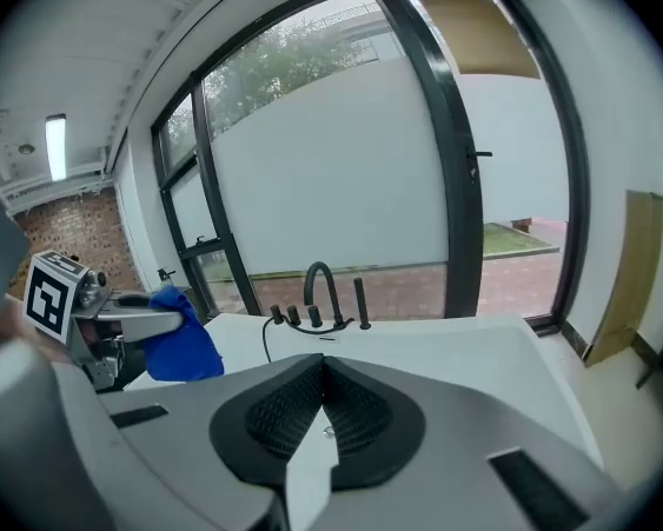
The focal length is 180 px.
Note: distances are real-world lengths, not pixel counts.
How far is the spot at pixel (345, 204) away from the spot at pixel (200, 172)? 120.6 centimeters
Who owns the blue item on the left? The photo can't show who owns it.
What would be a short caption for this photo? Gripper view of a room with large windows
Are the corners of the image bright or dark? Dark
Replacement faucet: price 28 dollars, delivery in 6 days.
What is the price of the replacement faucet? 28 dollars
